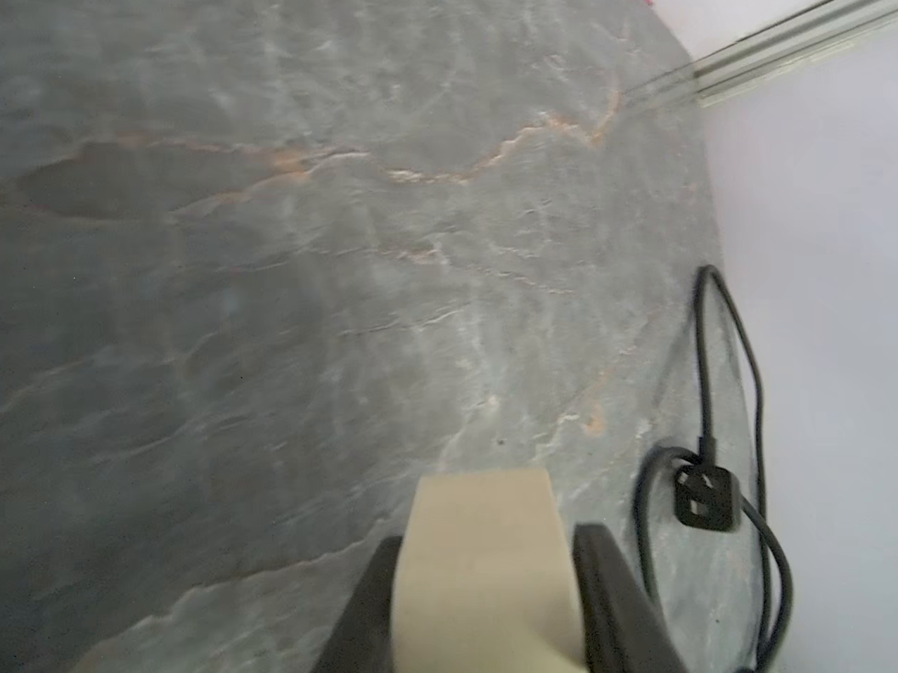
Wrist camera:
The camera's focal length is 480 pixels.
Width-wise, the plug at (705, 485) comes in at 4.1 cm.
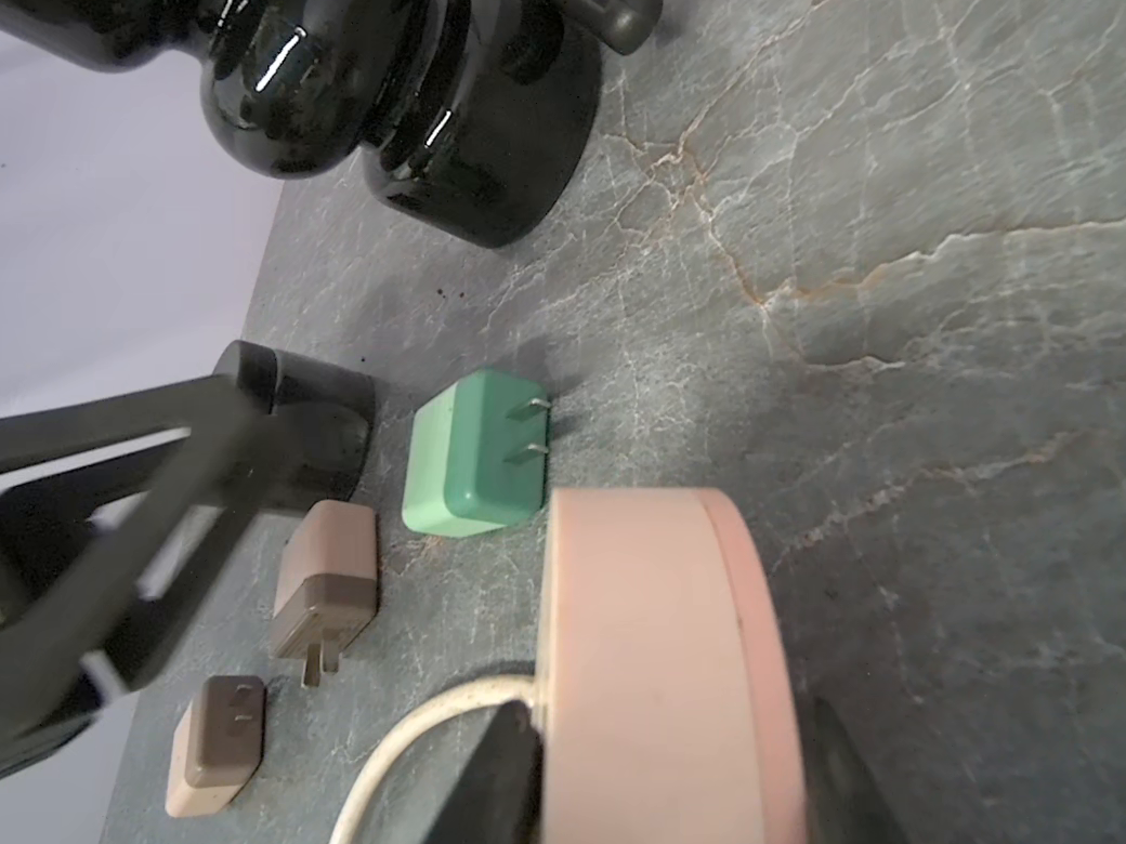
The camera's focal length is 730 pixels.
Width-wise, the green plug at (480, 432) comes in at 4.5 cm.
